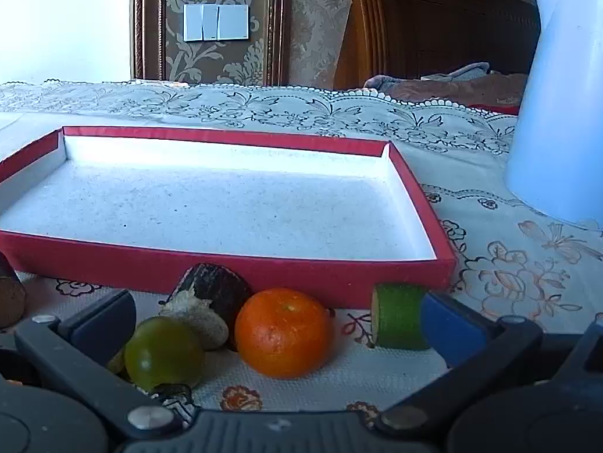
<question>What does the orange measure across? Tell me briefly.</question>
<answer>Approximately 4.3 cm.</answer>
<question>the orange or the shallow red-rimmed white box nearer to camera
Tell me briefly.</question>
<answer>The nearer one is the orange.</answer>
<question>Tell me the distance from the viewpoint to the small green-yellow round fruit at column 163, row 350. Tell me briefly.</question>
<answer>16.2 cm from the camera.</answer>
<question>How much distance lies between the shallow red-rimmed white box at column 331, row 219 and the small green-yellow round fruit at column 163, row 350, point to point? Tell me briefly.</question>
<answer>About 18.0 cm, straight-line.</answer>
